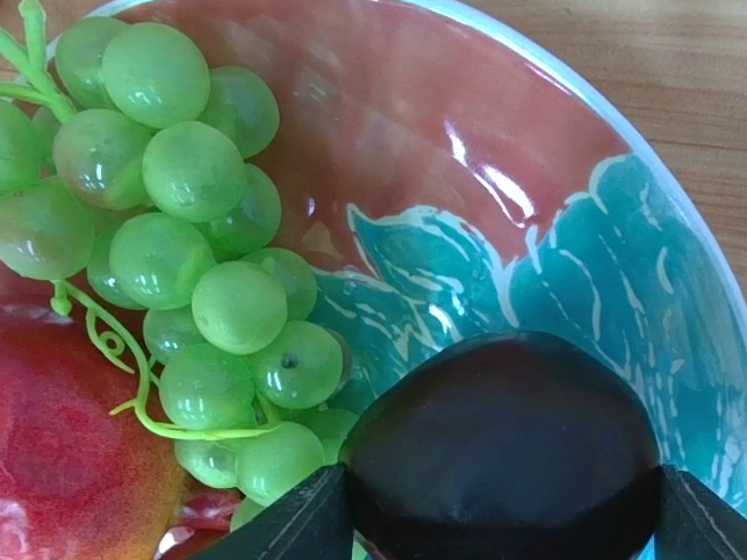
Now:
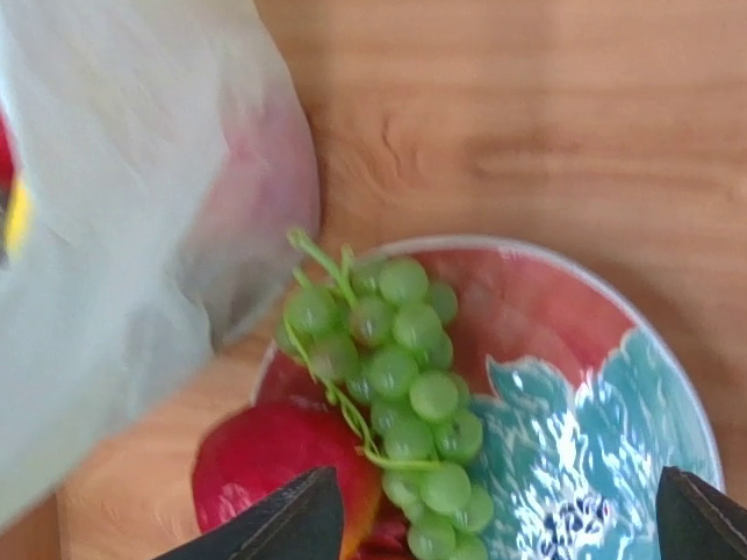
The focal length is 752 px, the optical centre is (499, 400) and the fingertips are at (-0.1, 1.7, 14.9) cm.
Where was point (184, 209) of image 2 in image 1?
out of view
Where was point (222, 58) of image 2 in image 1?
out of view
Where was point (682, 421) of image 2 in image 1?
[702, 321]
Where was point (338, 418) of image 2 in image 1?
[83, 339]
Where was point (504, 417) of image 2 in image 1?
[388, 308]
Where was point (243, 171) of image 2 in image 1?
out of view
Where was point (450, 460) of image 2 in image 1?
[285, 411]
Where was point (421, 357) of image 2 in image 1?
[213, 227]
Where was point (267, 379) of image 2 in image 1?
out of view
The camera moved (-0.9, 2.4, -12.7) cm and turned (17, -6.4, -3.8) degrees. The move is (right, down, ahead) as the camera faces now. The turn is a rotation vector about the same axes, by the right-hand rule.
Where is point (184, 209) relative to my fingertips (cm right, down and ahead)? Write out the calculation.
In image 1: out of view, so can't triangulate
Depth ≈ 25.1 cm
Right of the camera = (x - centre x) × depth / focal length = (184 - 499) × 25.1 / 752 = -10.5 cm
Down from the camera = (y - centre y) × depth / focal length = (209 - 400) × 25.1 / 752 = -6.4 cm
Offset = (right, down, depth) - fingertips = (-10.5, -6.4, 25.1) - (-0.1, 1.7, 14.9) = (-10.4, -8.1, 10.2) cm
Between the fingers? no
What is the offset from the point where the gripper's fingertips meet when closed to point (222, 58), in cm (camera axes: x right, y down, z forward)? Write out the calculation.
In image 1: out of view, so can't triangulate
Depth ≈ 25.8 cm
Right of the camera ≈ -9.6 cm
Down from the camera ≈ -11.9 cm
Offset = (right, down, depth) - fingertips = (-9.6, -11.9, 25.8) - (-0.1, 1.7, 14.9) = (-9.5, -13.6, 10.9) cm
Between the fingers? no
